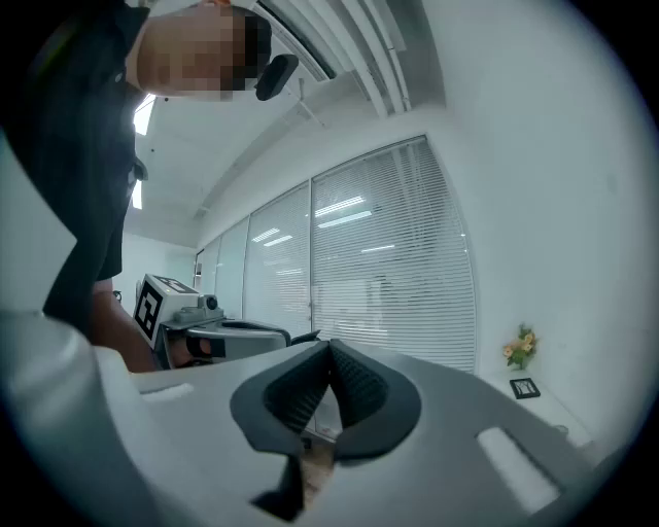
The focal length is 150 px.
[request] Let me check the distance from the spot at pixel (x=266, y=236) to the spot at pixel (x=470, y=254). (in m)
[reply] 1.903m
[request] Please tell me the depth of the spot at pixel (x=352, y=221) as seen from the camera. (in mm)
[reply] 1181mm
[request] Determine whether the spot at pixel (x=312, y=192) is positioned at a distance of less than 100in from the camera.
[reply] Yes
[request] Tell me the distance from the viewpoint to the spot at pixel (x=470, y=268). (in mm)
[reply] 721mm
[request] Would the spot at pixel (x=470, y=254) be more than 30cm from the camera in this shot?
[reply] Yes
